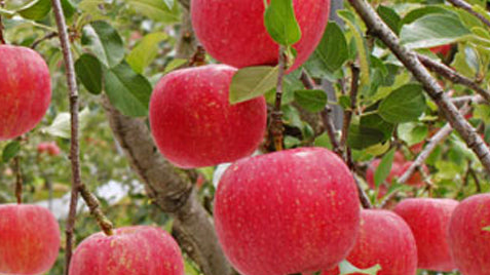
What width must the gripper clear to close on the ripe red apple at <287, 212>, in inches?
3.6in
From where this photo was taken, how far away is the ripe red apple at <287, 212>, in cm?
74.8cm
